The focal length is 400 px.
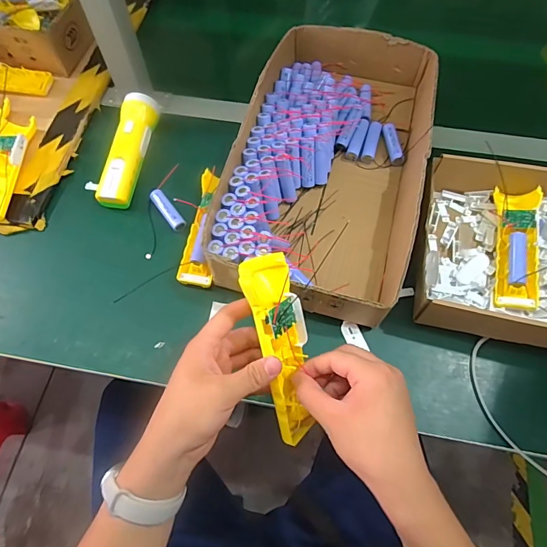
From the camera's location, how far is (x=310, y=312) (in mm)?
477

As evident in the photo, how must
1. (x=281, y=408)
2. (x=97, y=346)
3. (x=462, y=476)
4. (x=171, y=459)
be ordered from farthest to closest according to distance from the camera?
(x=462, y=476), (x=97, y=346), (x=281, y=408), (x=171, y=459)

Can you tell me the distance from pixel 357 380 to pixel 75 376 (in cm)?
109.8

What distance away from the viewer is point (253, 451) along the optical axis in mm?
1074

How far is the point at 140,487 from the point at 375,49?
63.0 centimetres

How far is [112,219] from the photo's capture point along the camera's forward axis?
54.4 centimetres

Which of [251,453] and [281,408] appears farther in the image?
[251,453]

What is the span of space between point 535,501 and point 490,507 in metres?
0.11

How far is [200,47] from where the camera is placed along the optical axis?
0.96m

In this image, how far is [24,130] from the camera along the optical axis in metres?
0.56

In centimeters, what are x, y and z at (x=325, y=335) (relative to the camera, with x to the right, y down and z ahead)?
(6.2, 7.4, 48.4)

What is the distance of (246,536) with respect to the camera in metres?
0.52

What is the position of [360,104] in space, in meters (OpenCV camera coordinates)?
(0.128, -0.250, 0.585)

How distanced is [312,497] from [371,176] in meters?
0.45

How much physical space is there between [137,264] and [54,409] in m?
0.87

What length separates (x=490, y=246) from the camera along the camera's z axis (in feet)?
1.67

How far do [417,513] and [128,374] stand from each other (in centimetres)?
32.4

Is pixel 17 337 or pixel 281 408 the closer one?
pixel 281 408

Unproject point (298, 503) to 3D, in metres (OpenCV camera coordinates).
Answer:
(0.034, 0.315, 0.558)

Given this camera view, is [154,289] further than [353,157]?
No

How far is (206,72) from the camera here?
1.01 m

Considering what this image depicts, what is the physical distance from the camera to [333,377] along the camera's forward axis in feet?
1.17

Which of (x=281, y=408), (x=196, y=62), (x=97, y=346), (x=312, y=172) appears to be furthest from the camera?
(x=196, y=62)
